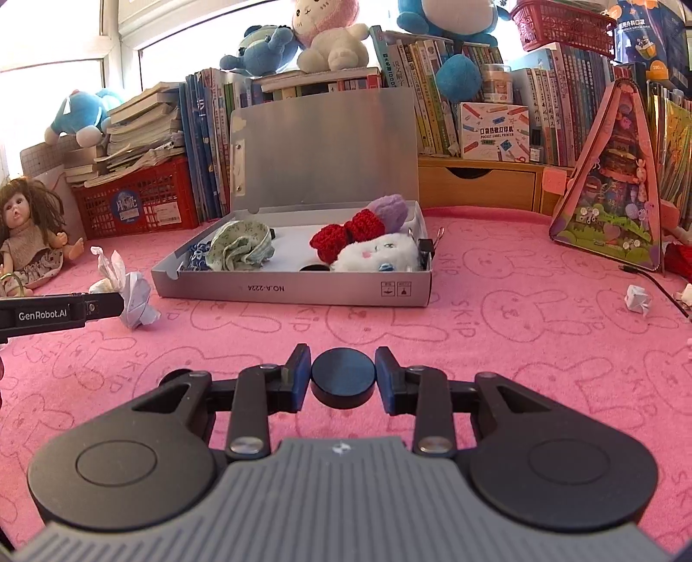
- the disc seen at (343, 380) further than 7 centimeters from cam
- yes
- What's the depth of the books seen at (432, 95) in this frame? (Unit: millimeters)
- 480 millimeters
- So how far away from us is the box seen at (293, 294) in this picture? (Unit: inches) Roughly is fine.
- 12 inches
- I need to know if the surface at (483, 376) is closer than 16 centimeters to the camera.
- yes
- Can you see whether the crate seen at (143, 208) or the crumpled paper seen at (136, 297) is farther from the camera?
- the crate
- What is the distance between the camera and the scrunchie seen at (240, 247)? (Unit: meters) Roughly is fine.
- 0.32 meters
